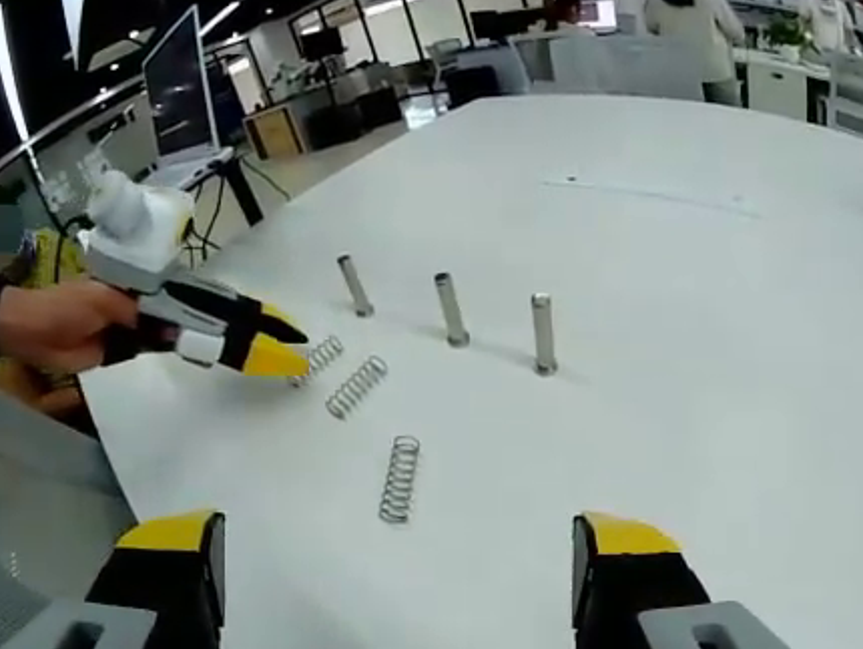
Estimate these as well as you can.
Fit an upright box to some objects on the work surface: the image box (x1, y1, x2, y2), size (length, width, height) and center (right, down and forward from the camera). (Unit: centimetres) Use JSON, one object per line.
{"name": "metal pin", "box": [532, 293, 558, 376], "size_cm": [1.3, 0.9, 5.7], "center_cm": [7.1, 0.9, 26.3]}

